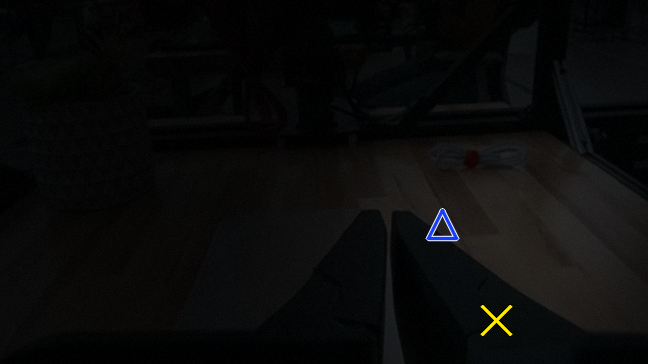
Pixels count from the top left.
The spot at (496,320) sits 62 millimetres from the camera.
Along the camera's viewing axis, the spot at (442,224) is 508 millimetres out.
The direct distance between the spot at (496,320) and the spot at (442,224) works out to 458 millimetres.
